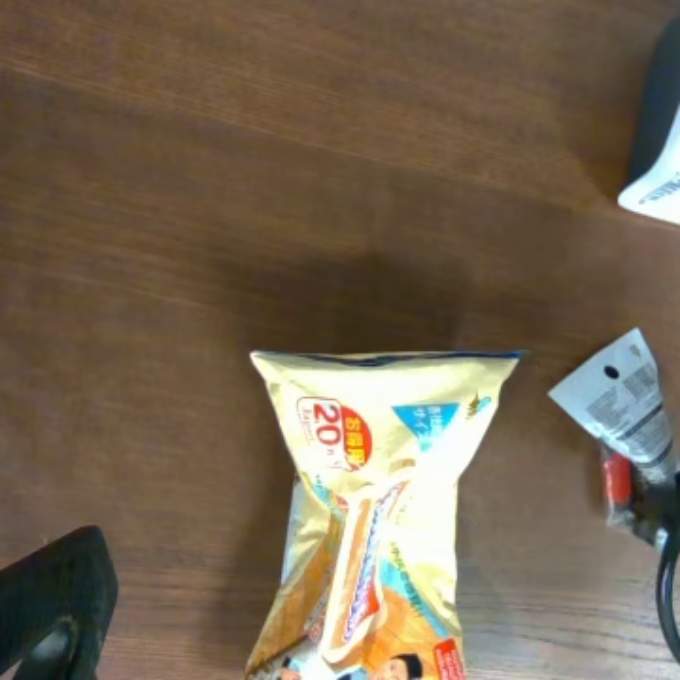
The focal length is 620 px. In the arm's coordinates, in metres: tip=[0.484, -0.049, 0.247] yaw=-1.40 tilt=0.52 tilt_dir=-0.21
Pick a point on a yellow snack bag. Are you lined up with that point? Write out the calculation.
Yellow snack bag: at (386, 414)
Spot straight below the gripper: (332, 425)
Error right in the picture ≈ 0.025 m
Error up in the picture ≈ 0.005 m
Picture right, in the arm's axes = (cos(yaw), sin(yaw)) = (cos(-1.40), sin(-1.40)) = (0.170, -0.985)
Picture up, in the arm's axes = (-sin(yaw), cos(yaw)) = (0.985, 0.170)
Move = error right * picture right + error up * picture up = 0.025 * (0.170, -0.985) + 0.005 * (0.985, 0.170) = (0.009, -0.024) m
New position = tip + move = (0.484, -0.049) + (0.009, -0.024) = (0.493, -0.073) m
Length of the move = sqrt(0.009^2 + (-0.024)^2) = 0.026 m
Lined up (within 0.02 m)? 0.026 >= 0.02, so no
